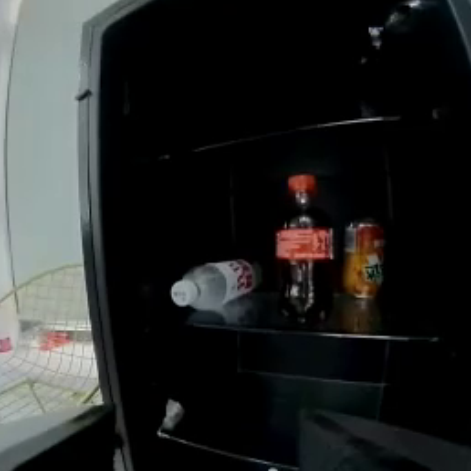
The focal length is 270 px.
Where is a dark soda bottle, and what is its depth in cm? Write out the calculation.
Pixel: (307, 234)
Endpoints: (276, 249), (333, 249)
Size in pixels = 333 − 276 = 57 px
Real size ≈ 5.9 cm
Distance from the camera = focal length × real size ÷ size in pixels = 270 × 5.9 ÷ 57 = 27.9 cm
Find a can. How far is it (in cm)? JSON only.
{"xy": [364, 234], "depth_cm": 36.3}
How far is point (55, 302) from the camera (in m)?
1.028
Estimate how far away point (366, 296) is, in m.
0.366
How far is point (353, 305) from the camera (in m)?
0.333
